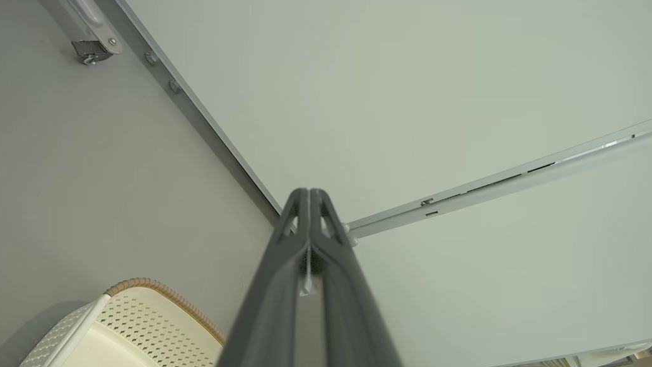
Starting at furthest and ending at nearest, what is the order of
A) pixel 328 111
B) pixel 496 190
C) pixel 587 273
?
pixel 587 273 → pixel 496 190 → pixel 328 111

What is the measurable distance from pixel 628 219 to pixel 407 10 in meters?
0.87

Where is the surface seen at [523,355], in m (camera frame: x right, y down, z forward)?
(0.842, 0.734, 1.352)

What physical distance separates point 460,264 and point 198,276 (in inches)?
32.32

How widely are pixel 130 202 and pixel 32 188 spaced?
0.16 m

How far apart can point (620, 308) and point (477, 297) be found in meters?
0.52

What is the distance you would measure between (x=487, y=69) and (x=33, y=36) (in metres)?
0.90

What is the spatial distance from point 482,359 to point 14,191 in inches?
66.59

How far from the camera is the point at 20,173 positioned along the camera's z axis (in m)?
0.41

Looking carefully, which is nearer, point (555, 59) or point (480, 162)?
point (555, 59)

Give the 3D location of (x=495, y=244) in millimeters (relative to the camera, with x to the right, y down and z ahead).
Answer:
(523, 189, 989)

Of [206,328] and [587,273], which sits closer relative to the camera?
[206,328]

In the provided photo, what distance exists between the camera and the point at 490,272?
106.0 centimetres

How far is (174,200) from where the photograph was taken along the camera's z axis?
67.2cm

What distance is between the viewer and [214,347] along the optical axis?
476mm

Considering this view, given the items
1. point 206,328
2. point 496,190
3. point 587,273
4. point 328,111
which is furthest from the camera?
point 587,273

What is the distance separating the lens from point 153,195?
2.039 ft

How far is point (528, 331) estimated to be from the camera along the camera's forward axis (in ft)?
4.09

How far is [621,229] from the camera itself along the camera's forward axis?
930 millimetres

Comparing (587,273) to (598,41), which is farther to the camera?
(587,273)

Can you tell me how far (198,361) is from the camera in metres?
0.49

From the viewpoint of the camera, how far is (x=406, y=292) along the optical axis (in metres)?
1.15

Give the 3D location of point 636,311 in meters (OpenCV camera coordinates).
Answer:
(1.131, 0.468, 1.149)
